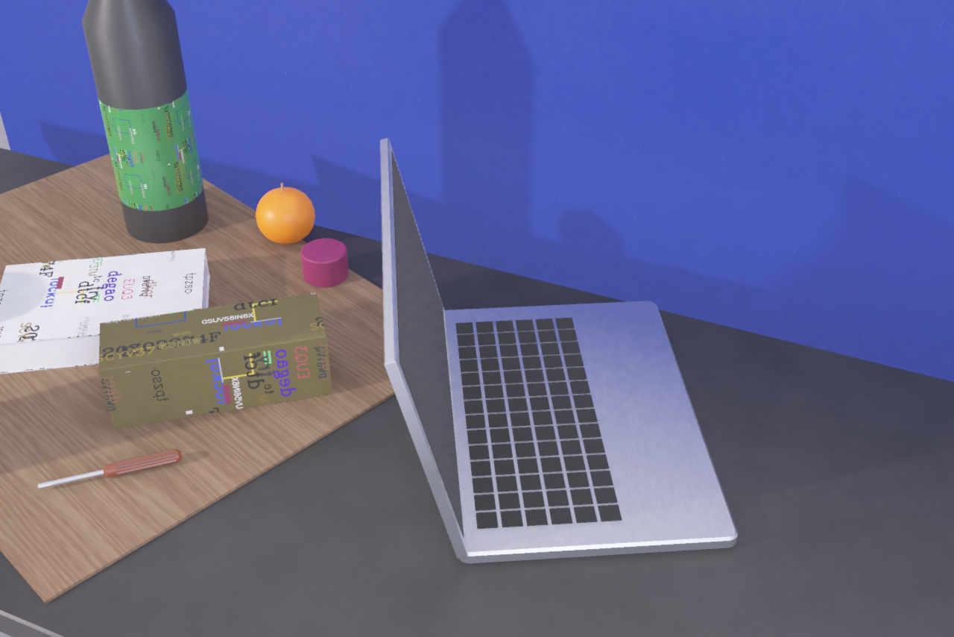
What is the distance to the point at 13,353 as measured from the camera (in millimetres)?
1015

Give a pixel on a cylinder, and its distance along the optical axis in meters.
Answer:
(324,262), 1.115 meters

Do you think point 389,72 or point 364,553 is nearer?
point 364,553

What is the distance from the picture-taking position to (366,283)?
1.139 meters

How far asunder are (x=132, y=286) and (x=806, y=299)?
0.785 meters

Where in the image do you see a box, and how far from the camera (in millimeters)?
(213,359), 946 millimeters

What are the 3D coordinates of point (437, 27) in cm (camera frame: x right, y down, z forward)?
(-4.9, -35.4, 137.6)

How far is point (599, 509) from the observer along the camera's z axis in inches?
34.33

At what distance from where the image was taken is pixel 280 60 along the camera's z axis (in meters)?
1.502

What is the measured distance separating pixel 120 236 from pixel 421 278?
1.386ft

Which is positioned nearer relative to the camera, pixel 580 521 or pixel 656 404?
pixel 580 521

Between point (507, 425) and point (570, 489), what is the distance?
89 mm

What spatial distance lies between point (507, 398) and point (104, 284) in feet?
1.338

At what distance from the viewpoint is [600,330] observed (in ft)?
3.477

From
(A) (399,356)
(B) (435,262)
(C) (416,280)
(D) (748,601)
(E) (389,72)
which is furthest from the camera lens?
(E) (389,72)

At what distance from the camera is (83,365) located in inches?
40.64

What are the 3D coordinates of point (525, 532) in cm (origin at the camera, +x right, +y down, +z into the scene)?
(3.6, 16.2, 85.4)

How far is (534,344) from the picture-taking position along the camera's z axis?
1.042 meters

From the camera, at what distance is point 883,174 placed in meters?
1.245
